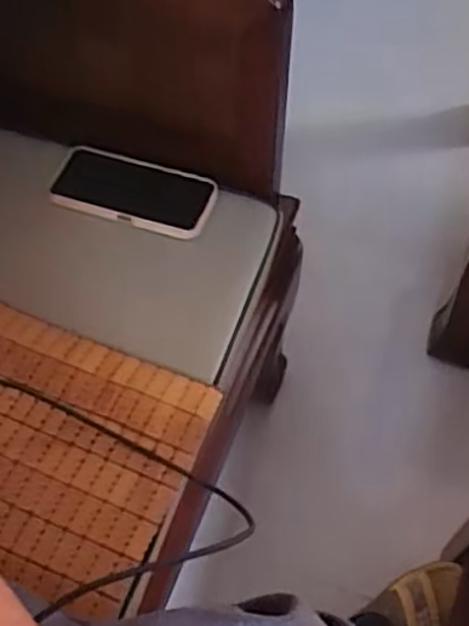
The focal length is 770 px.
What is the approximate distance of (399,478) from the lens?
1507mm

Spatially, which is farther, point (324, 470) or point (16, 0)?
point (324, 470)

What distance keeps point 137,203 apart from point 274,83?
0.579 ft

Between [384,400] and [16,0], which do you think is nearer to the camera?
[16,0]

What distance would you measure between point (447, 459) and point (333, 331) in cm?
33.8

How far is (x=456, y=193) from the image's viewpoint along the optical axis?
4.742ft

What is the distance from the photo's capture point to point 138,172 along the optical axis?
2.682 feet

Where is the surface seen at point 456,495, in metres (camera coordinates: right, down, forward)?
(0.429, 0.352, 1.448)

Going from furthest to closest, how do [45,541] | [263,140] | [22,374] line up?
[263,140], [22,374], [45,541]

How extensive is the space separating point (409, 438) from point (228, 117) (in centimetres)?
93.0

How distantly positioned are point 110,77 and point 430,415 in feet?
3.156

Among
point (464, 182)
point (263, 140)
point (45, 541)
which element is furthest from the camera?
point (464, 182)

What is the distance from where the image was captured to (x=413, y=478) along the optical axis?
149.4 centimetres

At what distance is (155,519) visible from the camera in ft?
1.977

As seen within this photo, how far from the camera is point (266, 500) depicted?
5.134 feet

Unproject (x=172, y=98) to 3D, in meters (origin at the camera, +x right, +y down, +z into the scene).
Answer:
(-0.061, -0.211, 0.791)

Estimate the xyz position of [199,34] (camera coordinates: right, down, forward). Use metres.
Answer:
(-0.032, -0.249, 0.725)

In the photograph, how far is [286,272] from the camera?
3.028ft

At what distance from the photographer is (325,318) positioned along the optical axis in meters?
1.556

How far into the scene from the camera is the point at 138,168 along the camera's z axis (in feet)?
2.698

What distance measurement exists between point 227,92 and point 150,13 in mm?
99

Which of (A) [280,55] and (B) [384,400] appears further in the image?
(B) [384,400]

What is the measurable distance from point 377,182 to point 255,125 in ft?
2.482
